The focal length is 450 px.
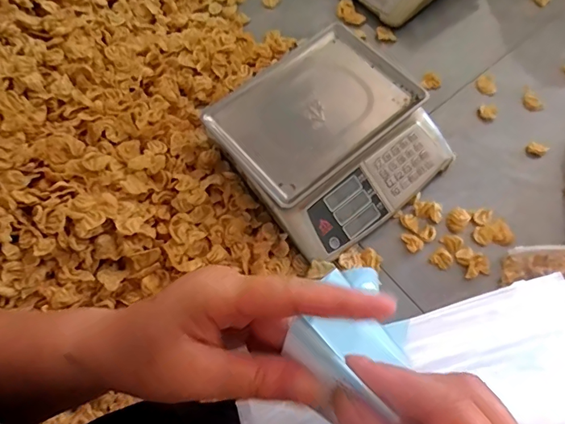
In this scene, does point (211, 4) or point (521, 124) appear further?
point (211, 4)

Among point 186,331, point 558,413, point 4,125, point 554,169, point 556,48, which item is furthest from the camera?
point 556,48

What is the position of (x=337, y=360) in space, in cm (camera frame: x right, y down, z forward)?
(2.5, 6.7, 20.0)

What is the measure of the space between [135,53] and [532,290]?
837 mm

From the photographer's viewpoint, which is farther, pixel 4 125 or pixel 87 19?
pixel 87 19

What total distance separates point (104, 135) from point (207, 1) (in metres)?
0.450

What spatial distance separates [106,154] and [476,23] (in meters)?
0.861

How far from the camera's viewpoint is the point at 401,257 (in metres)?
0.801

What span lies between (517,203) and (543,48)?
0.389 meters

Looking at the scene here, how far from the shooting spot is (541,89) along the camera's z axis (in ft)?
3.031

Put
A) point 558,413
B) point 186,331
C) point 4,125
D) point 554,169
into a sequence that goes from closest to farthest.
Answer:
point 186,331, point 558,413, point 4,125, point 554,169

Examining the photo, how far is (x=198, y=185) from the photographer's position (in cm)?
81.1

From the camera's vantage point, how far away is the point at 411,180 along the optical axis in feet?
2.639

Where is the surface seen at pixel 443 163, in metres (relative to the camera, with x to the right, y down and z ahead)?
(0.296, -0.090, 0.821)

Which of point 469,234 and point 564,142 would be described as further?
point 564,142

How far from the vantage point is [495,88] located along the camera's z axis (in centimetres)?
92.6

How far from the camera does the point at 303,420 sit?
0.316 metres

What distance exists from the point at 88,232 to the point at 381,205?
0.495 m

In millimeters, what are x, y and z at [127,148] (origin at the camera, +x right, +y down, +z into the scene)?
(-283, -116, 814)

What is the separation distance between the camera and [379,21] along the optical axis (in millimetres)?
1001

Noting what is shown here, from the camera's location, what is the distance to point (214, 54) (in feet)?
3.108

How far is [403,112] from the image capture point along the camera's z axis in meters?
0.780

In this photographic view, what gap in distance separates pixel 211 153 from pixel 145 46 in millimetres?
304
